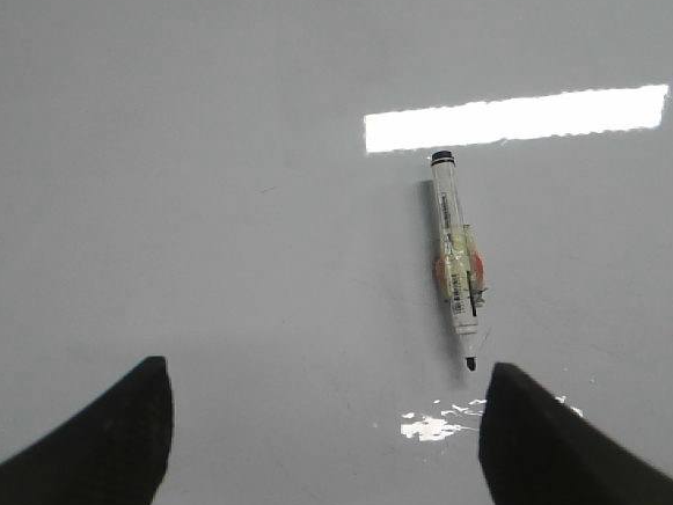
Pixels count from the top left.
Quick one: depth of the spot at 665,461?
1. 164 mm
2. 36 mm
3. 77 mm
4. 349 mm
4
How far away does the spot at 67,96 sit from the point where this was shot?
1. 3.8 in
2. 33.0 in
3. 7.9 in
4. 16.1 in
4
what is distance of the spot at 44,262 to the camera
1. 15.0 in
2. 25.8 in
1
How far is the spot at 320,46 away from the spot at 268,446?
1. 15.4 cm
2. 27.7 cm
2
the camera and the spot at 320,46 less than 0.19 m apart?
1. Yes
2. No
2
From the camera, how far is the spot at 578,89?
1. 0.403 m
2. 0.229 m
1
